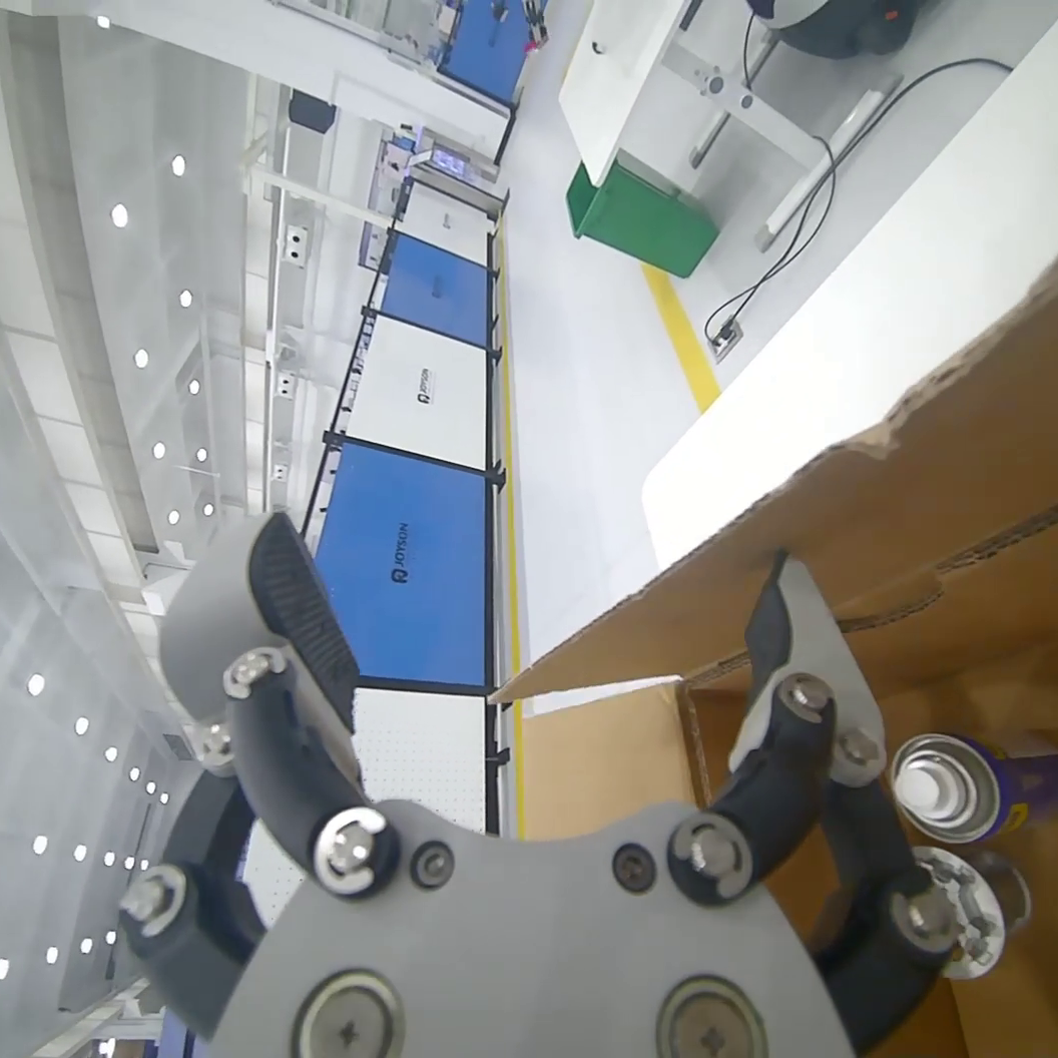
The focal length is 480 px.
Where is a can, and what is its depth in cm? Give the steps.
Pixel: (963, 787)
Edge pixels: (981, 740), (982, 838)
Span in the image = √((982 − 981)² + (838 − 740)²) = 98 px
True span ≈ 3.9 cm
Depth = focal length × true span ÷ span in the image = 480 × 3.9 ÷ 98 = 19.1 cm
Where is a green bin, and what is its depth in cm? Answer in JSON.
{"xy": [637, 210], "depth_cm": 152.0}
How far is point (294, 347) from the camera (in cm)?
800.6
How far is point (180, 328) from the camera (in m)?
7.823
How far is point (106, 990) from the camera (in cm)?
738.5
